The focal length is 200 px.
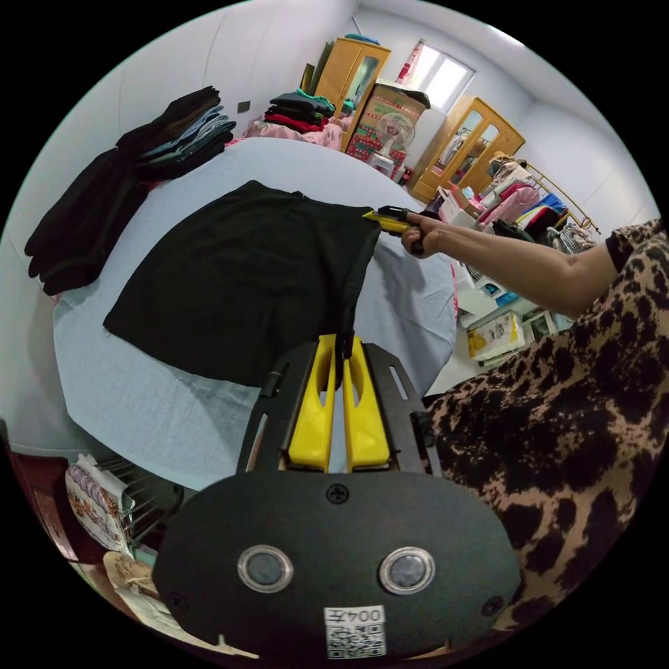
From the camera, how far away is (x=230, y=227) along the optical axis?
346 millimetres

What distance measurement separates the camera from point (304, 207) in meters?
0.416

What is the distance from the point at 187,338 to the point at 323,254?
294mm

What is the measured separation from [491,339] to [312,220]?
174.0 cm

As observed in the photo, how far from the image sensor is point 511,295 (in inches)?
45.91

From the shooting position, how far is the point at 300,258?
0.359 m

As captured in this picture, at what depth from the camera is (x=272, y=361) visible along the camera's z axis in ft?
0.944

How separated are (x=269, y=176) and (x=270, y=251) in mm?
368

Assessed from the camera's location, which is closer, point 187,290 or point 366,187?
point 187,290

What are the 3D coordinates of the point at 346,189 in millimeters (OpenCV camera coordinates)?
(32, -499, 539)

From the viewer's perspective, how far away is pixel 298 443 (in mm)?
66

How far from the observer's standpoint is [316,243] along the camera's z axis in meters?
0.384

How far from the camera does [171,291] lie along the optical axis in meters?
0.265

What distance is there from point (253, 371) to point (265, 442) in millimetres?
233

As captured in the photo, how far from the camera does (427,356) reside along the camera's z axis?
1.271ft

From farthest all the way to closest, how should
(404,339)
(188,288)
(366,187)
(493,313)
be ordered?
(493,313) > (366,187) > (404,339) > (188,288)

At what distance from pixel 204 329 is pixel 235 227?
24.3cm

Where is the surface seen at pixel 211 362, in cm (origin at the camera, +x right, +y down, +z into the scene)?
(-18.6, 3.2, 25.6)

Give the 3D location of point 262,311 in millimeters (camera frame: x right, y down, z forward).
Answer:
(-121, -47, 304)

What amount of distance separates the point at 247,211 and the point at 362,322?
363 millimetres

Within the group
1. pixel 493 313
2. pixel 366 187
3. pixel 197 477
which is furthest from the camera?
pixel 493 313

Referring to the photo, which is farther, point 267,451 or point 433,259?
point 433,259

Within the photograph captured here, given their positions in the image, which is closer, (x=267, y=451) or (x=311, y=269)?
(x=267, y=451)
